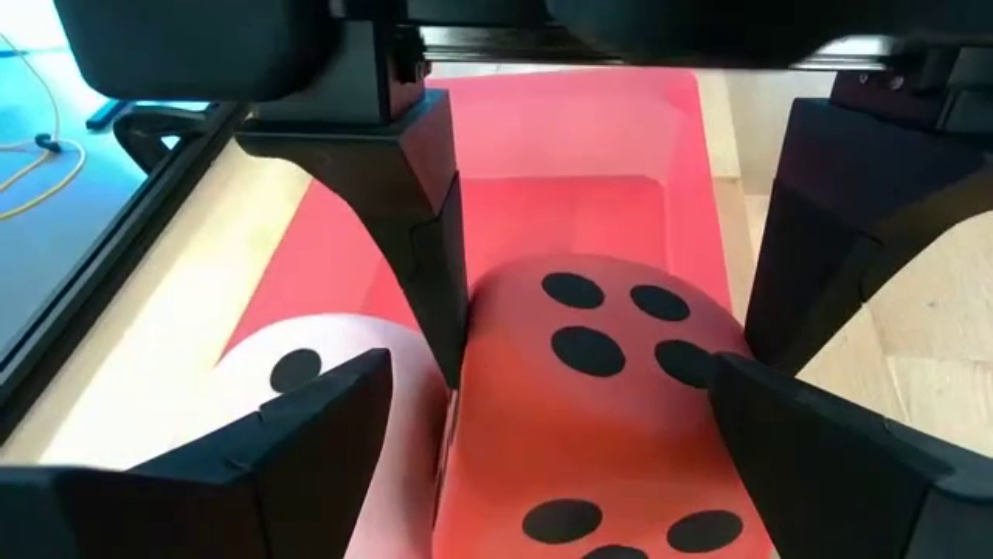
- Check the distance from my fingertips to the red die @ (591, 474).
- ~0.9 in.
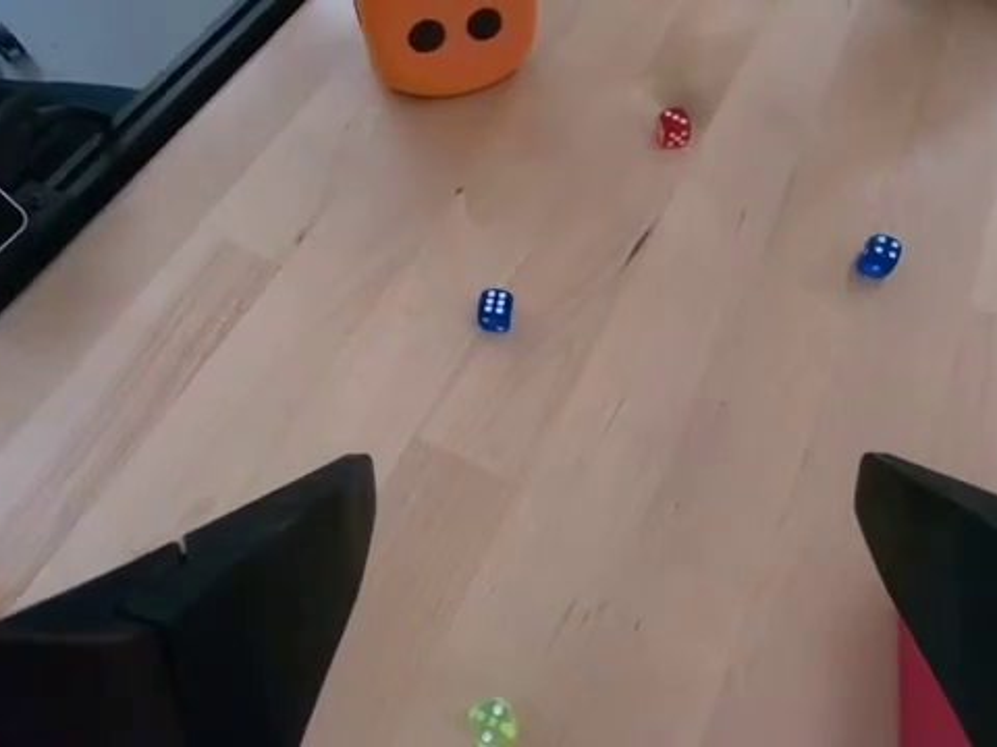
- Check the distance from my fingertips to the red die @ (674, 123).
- ~10.4 in.
